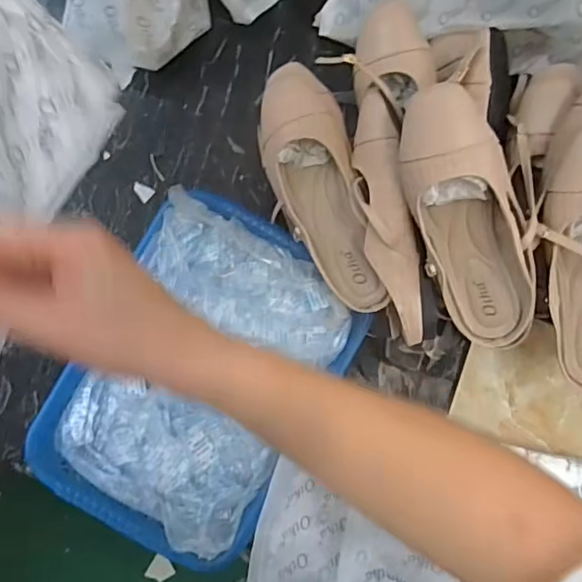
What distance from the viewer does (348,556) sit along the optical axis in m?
0.57

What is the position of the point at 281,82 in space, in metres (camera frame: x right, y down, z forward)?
(-0.009, -0.201, 0.528)

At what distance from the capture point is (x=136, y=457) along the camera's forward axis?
0.54 m

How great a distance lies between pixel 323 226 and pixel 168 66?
0.942ft

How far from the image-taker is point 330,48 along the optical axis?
63.1 cm

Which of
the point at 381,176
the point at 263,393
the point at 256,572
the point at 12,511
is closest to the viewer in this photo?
the point at 263,393

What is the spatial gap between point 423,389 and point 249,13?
0.47m

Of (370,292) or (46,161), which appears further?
(370,292)

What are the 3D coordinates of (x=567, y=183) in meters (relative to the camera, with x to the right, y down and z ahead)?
(0.234, -0.091, 0.463)

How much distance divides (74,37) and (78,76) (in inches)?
9.53

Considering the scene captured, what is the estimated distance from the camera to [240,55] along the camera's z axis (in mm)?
649

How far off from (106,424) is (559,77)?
0.54 meters

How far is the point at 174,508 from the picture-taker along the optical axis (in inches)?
20.68

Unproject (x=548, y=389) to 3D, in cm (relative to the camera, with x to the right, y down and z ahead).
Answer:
(28.2, 10.8, 60.0)

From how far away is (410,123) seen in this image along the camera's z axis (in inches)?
17.27

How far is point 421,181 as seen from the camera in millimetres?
446

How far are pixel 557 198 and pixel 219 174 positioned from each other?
35.9 centimetres

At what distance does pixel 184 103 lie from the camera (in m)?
0.64

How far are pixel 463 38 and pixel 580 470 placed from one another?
1.512 feet

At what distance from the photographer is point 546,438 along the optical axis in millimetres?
600

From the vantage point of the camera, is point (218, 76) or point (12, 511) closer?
point (218, 76)

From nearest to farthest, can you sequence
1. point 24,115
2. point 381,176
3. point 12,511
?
point 24,115, point 381,176, point 12,511

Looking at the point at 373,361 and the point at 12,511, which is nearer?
the point at 373,361
